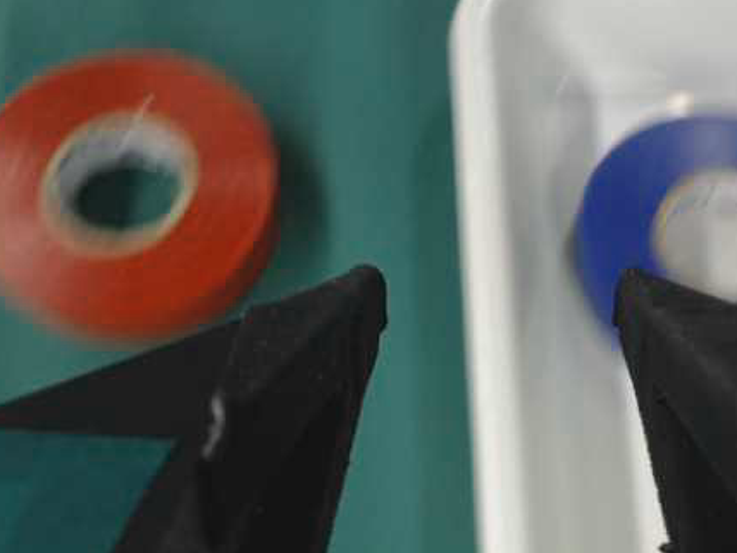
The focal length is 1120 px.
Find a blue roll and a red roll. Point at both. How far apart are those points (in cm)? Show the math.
Blue roll: pixel (710, 167), depth ~ 29.1 cm
Red roll: pixel (155, 279), depth ~ 26.7 cm
Difference in the image plane ~ 13.9 cm
Depth difference = 29.1 - 26.7 = 2.4 cm
Distance = sqrt(difference in the image plane**2 + depth difference**2) = sqrt(13.9**2 + 2.4**2) = 14.1 cm
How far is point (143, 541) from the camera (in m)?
0.080
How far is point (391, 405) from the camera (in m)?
0.281
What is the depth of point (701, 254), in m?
0.300
